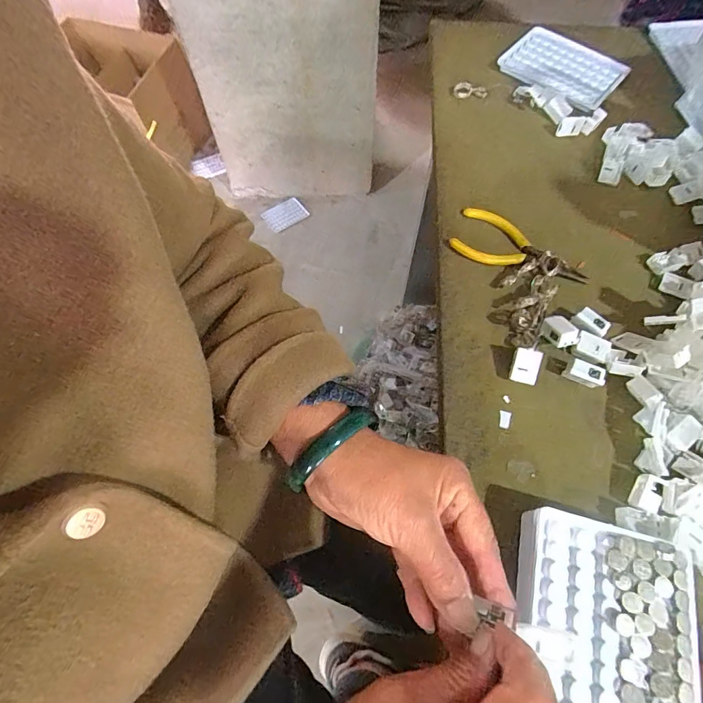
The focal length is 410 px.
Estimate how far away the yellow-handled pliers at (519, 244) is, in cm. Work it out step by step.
Edges: (448, 239), (588, 279)
True size across the line of sight ≈ 13.6 cm
Size in pixels = √((588 − 448)² + (279 − 239)²) = 146 px
Distance from the camera = focal length × true size / size in pixels = 410 × 13.6 / 146 = 38.2 cm
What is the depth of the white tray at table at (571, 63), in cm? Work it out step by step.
Edges: (511, 45), (613, 91)
True size across the line of sight ≈ 13.1 cm
Size in pixels = √((613 − 511)² + (91 − 45)²) = 112 px
Distance from the camera = focal length × true size / size in pixels = 410 × 13.1 / 112 = 48.0 cm
